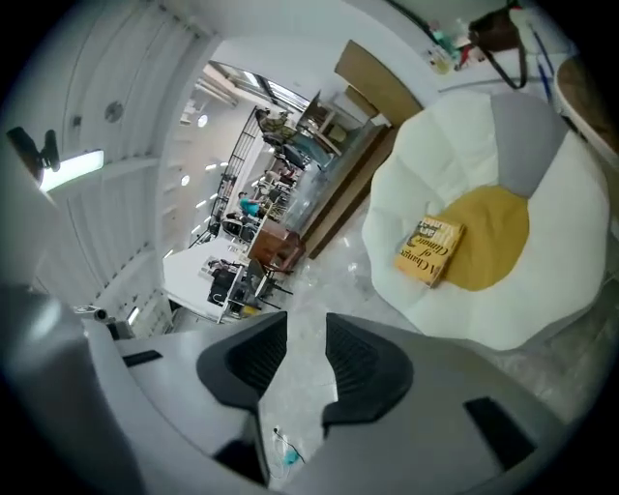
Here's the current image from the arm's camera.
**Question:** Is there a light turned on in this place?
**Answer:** Yes, a bright light fixture is glowing on the left side.

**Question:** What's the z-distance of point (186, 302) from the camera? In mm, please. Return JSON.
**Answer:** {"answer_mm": 3410}

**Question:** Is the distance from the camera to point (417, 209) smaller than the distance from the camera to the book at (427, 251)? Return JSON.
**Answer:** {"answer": false}

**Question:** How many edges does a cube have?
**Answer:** A cube has twelve edges.

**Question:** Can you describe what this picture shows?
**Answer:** A wide-angle view past a gripper's two dark fingers shows a large white, grey and mustard cushion with a yellow book on it, in a bright, open indoor space with desks and chairs in the background.

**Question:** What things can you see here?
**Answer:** I can see a yellow book, a big round cushion, a gripper, a brown bag, desks, chairs, a light fixture and some brown boards.

